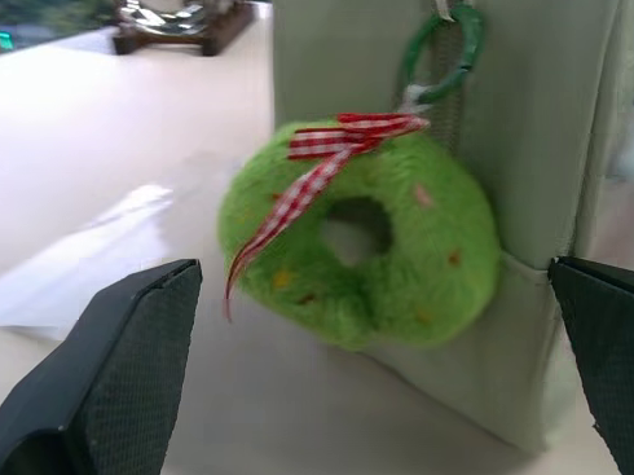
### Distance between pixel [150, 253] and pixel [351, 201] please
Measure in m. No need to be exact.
0.16 m

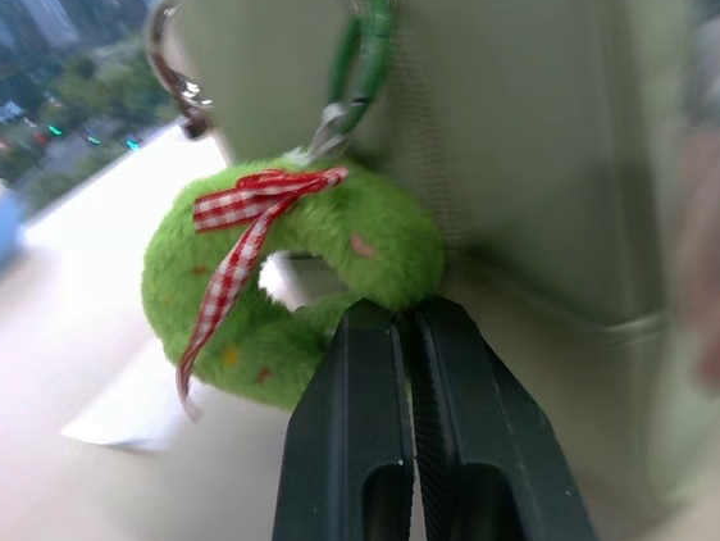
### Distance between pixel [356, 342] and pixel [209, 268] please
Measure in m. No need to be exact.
0.04 m

